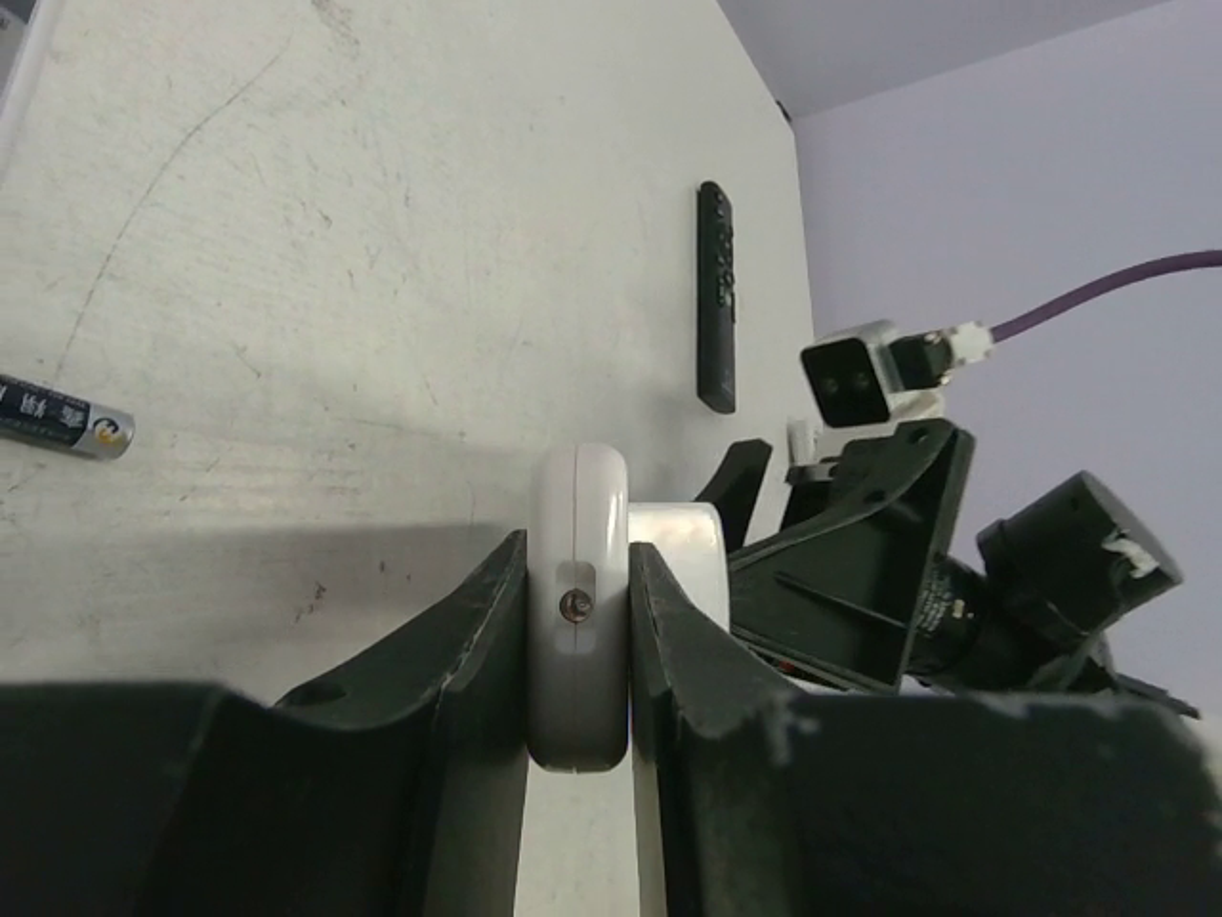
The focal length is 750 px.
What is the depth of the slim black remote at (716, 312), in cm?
50.7
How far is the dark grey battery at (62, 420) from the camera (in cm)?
14.2
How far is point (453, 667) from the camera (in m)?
0.083
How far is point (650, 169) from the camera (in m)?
0.433
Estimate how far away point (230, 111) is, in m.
0.190
